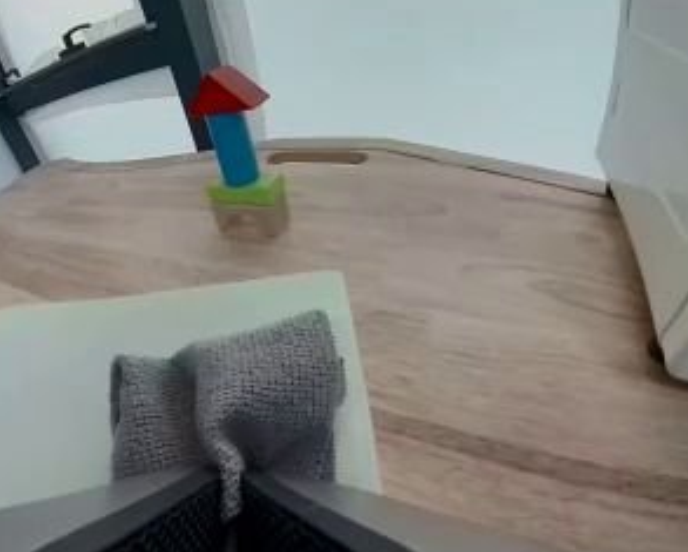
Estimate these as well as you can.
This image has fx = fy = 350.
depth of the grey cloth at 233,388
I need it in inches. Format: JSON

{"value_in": 4.1}

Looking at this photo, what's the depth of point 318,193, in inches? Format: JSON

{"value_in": 13.5}

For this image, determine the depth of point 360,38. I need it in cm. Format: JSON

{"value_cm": 61.1}

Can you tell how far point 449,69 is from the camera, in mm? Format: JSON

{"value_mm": 608}

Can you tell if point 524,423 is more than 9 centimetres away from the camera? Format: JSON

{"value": true}

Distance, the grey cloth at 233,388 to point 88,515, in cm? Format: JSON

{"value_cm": 5.6}

